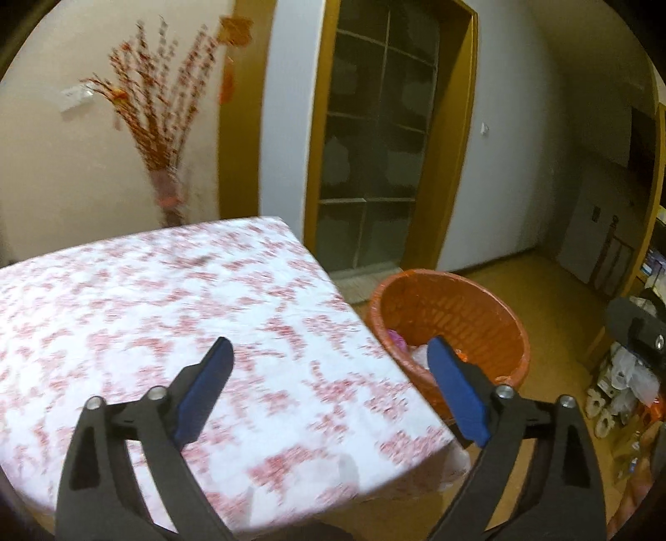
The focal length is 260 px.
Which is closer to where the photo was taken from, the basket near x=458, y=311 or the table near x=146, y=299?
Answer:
the table
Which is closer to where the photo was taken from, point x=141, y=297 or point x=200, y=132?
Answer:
point x=141, y=297
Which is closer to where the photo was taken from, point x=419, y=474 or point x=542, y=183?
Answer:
point x=419, y=474
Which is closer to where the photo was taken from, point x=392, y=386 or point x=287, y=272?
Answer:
point x=392, y=386
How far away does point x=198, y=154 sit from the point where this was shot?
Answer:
approximately 76.4 centimetres
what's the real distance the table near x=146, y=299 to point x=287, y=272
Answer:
approximately 23.2 centimetres
